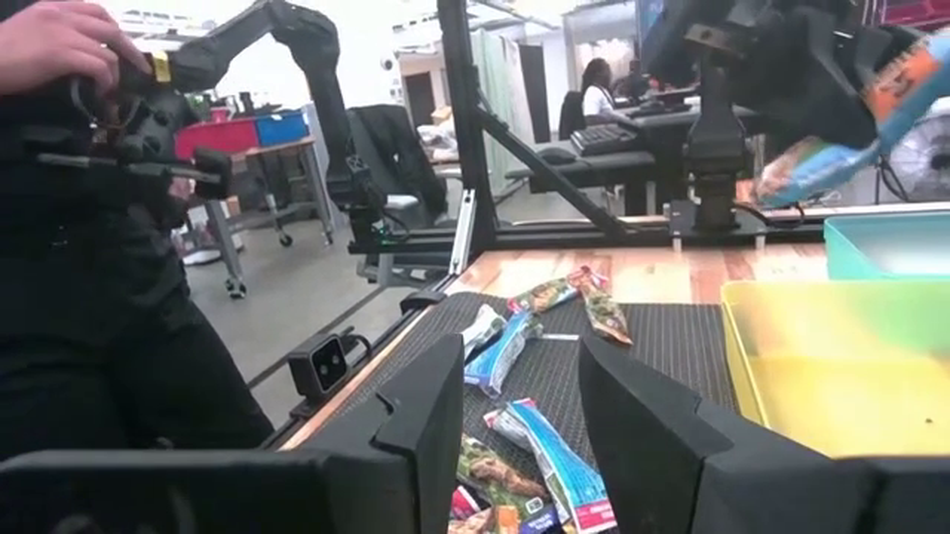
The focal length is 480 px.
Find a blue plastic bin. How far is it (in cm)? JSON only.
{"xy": [282, 128], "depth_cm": 348.4}
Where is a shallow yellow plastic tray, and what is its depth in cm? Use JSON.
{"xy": [836, 343], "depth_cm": 39.6}
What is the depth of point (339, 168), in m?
0.856
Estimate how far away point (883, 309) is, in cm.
37.8
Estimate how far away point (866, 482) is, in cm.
3.7
